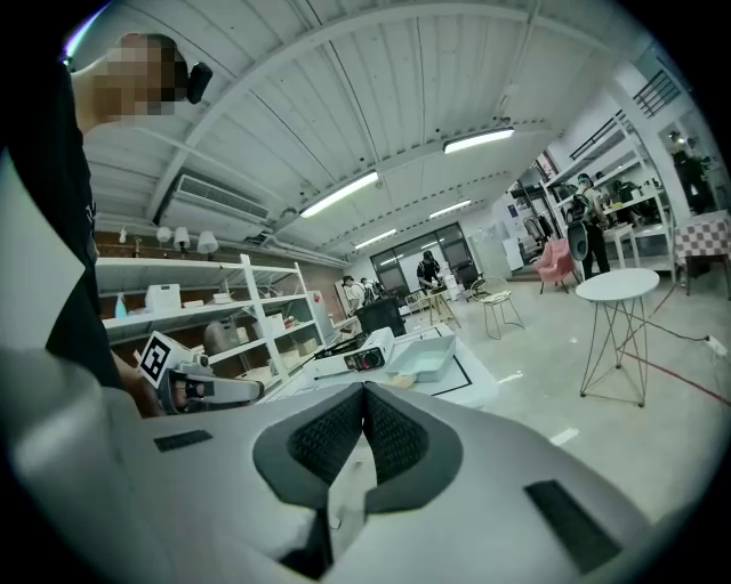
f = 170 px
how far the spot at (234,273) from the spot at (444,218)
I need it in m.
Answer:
5.1
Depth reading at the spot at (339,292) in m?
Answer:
4.9
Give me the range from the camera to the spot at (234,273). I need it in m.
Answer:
1.7
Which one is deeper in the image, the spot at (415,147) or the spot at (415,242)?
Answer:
spot at (415,242)
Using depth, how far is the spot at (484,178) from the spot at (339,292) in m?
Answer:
4.9
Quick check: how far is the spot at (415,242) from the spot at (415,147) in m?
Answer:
2.8
